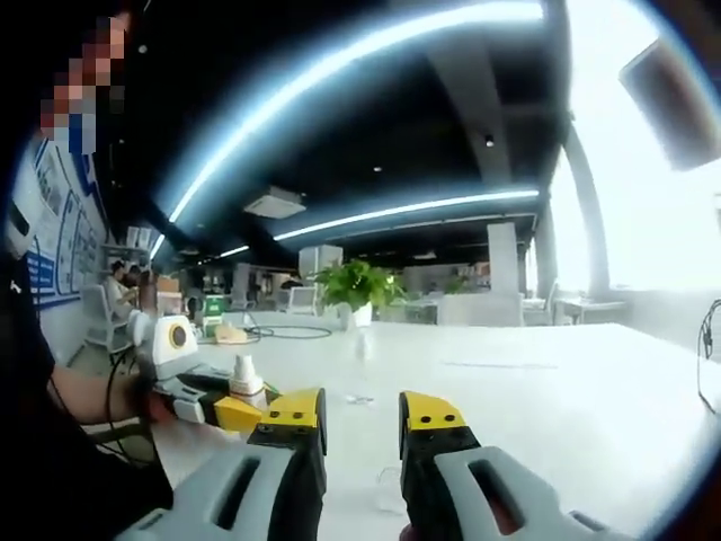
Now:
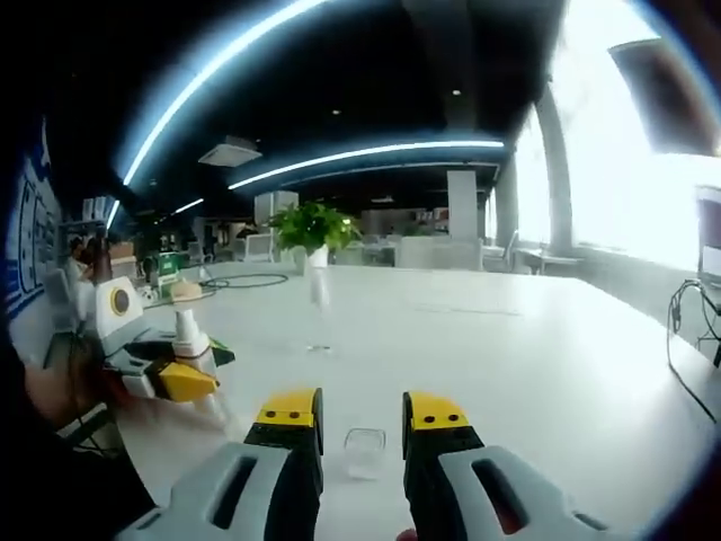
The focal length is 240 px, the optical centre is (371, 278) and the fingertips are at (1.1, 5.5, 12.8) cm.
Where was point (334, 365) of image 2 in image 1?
[375, 416]
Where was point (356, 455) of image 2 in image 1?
[387, 491]
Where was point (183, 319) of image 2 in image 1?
[242, 363]
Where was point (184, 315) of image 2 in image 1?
[244, 359]
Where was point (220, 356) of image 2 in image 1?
[270, 397]
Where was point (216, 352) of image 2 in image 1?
[268, 393]
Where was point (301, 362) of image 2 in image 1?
[344, 411]
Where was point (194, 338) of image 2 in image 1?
[249, 379]
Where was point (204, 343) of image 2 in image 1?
[258, 384]
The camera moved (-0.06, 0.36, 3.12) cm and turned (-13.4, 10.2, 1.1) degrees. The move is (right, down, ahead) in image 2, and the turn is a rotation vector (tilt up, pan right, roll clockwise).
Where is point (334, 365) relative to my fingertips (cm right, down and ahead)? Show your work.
Match in image 1: (375, 416)
Lens distortion: too large to triangulate
Depth by eye: about 29.9 cm
Right of the camera: about -5.0 cm
Down from the camera: about 11.5 cm
Offset = (right, down, depth) - fingertips = (-5.0, 11.5, 29.9) - (1.1, 5.5, 12.8) = (-6.1, 6.0, 17.1) cm
Would closing now pinch that exact spot? no
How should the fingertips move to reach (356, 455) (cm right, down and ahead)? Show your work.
Match in image 1: (387, 491)
Lens distortion: too large to triangulate
Depth by eye: about 15.2 cm
Right of the camera: about -1.2 cm
Down from the camera: about 14.1 cm
Offset = (right, down, depth) - fingertips = (-1.2, 14.1, 15.2) - (1.1, 5.5, 12.8) = (-2.3, 8.6, 2.4) cm
Would closing now pinch that exact spot? no
